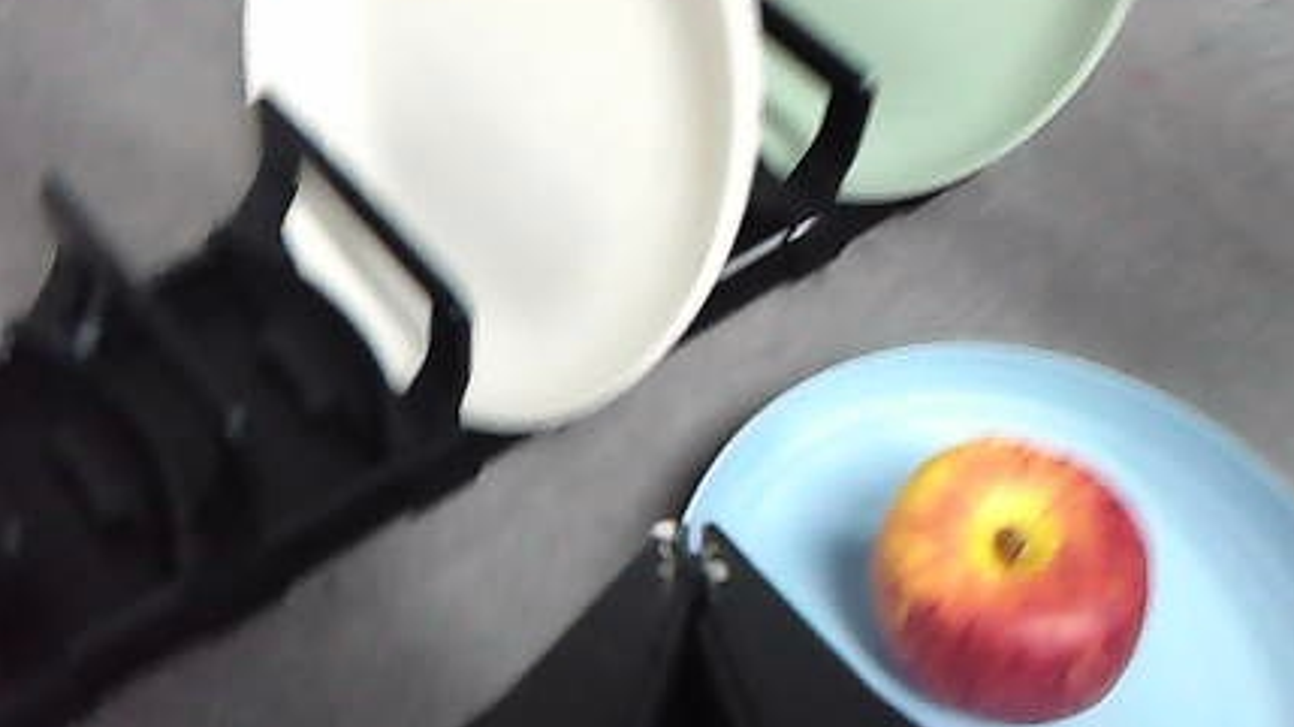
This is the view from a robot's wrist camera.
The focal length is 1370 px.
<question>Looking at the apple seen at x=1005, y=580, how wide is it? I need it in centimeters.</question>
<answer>About 6.9 cm.</answer>
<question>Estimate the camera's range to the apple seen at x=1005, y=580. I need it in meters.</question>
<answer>About 0.345 m.</answer>
